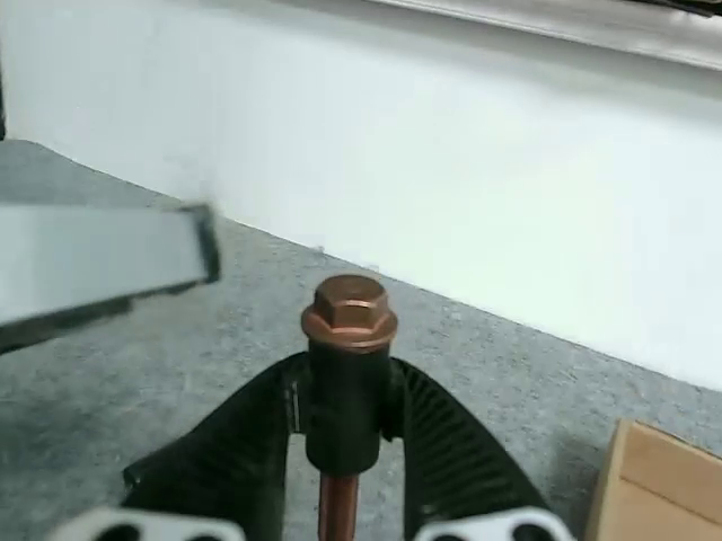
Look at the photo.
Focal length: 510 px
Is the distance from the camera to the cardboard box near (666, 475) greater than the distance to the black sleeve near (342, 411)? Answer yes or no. yes
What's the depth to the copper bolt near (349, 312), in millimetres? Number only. 102
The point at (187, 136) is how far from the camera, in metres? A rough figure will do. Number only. 0.54
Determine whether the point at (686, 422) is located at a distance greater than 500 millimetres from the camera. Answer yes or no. no
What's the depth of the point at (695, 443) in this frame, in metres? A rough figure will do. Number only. 0.37
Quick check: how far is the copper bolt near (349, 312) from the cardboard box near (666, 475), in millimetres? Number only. 288
